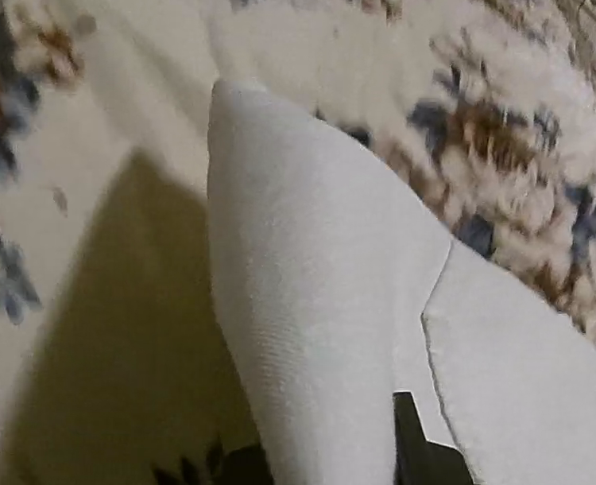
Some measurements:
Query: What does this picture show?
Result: It shows a folded piece of white cloth held up close to the camera above a cream fabric with a flower pattern.
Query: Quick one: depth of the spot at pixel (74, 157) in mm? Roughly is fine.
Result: 235
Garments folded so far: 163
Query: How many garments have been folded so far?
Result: 163 garments have been folded so far.
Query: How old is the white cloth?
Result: I can't tell the cloth's age from a photo.
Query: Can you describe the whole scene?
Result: A piece of white fabric rises from the bottom of the view to a narrow tip and spreads off to the right, with dark gripper parts visible at the lower edge. Behind it is a cream cloth printed with brown, pink and blue flowers. A dark shadow falls across the cloth on the left.
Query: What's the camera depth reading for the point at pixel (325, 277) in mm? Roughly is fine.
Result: 107
